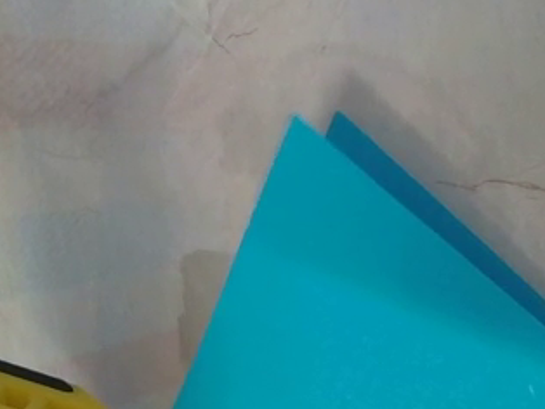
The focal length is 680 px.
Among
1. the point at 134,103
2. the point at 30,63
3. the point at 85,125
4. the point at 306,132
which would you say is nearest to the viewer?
the point at 306,132

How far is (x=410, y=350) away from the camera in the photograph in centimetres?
11.0

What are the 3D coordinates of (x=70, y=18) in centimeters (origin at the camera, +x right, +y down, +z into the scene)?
(-5.4, -5.0, 19.8)

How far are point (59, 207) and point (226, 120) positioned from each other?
9.2 cm

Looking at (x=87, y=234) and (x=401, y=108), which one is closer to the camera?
(x=401, y=108)

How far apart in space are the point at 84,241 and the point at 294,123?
0.104 meters

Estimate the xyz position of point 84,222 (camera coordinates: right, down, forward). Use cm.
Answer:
(-5.5, 0.6, 20.8)

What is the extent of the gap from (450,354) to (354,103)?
46mm

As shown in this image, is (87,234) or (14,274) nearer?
(87,234)

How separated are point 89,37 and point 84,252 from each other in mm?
62

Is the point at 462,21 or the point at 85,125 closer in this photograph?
the point at 462,21

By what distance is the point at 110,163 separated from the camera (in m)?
0.191

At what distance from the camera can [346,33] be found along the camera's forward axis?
12.0 centimetres

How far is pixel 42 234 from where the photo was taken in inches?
9.21

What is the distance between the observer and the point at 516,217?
0.319 feet

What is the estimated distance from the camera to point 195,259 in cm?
16.4

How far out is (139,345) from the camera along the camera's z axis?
191 millimetres

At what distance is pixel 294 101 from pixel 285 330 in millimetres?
43

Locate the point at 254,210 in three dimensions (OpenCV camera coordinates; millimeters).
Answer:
(-4, 2, 145)

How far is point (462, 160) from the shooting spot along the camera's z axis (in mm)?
104

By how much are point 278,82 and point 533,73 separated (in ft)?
0.178

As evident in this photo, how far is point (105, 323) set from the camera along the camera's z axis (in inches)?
8.15

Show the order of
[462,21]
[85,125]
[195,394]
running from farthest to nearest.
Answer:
[85,125] > [195,394] > [462,21]
